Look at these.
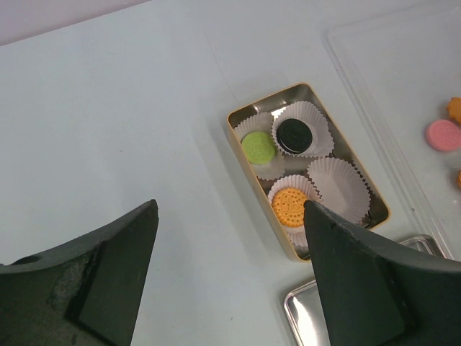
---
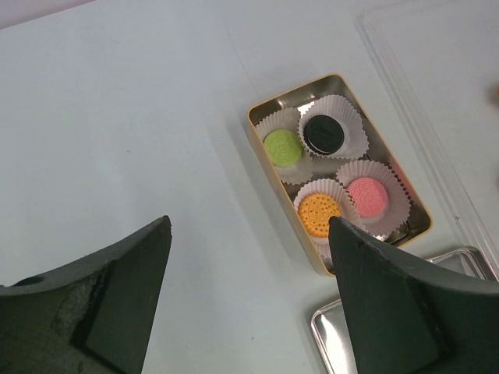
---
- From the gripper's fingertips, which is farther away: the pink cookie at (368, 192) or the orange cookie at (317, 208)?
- The pink cookie.
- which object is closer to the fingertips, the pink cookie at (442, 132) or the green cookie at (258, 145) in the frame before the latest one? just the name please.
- The green cookie.
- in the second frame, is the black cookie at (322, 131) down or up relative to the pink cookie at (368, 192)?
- Up.
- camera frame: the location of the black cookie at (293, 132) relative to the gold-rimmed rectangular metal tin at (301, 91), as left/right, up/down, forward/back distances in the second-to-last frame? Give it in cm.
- 1 centimeter left, 5 centimeters down, 0 centimeters forward.
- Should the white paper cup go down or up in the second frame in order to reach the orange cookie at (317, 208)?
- Down.
